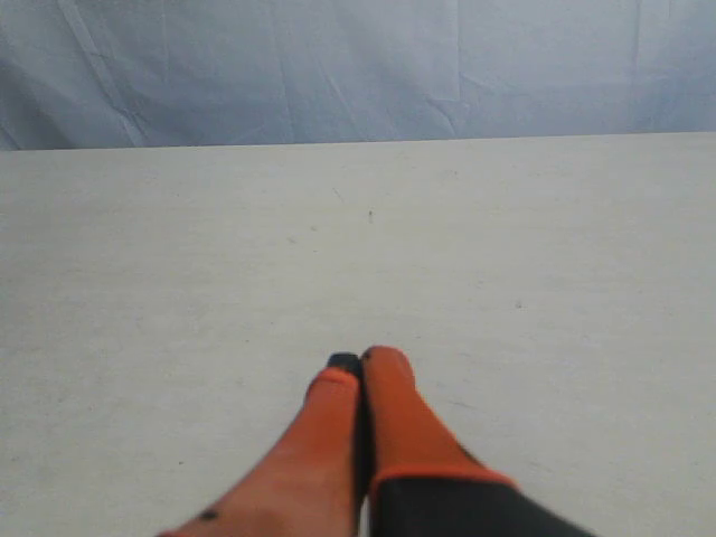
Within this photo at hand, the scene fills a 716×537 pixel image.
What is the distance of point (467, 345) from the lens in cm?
34.1

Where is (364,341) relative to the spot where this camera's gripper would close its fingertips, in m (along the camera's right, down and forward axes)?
(0.003, 0.029, 0.234)

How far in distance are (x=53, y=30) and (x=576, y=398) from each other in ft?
2.54

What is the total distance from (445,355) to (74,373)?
0.23 meters

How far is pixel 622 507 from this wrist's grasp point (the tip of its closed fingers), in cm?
19.5

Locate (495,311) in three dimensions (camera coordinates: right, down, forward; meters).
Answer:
(0.091, 0.045, 0.364)

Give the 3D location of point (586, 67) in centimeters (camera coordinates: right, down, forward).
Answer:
(25.8, -19.7, 62.2)

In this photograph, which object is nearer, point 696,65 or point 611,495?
point 611,495

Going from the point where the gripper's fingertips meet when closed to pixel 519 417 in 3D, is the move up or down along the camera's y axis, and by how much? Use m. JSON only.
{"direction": "down", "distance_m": 0.058}

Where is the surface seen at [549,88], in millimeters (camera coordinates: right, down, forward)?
(224, -180, 644)

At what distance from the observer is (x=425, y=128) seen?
2.310 ft

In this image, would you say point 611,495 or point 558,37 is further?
point 558,37

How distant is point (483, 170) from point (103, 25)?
533mm

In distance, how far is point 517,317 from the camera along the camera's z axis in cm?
35.8

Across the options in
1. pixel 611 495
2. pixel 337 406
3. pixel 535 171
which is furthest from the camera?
pixel 535 171

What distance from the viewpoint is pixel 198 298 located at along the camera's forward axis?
1.339 ft

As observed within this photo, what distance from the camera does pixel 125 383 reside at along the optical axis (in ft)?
1.13

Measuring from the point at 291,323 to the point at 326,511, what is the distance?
31.7 cm

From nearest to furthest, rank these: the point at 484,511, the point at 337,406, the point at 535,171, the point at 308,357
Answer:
the point at 484,511
the point at 337,406
the point at 308,357
the point at 535,171

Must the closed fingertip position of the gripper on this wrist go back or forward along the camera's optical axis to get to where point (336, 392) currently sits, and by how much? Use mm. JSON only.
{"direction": "back", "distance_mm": 24}

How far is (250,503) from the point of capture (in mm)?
66

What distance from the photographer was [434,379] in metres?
0.32

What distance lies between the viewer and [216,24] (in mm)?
689

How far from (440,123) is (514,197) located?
243 millimetres

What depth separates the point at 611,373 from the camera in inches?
12.37

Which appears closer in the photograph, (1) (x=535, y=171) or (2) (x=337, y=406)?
(2) (x=337, y=406)

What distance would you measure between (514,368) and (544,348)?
0.03m
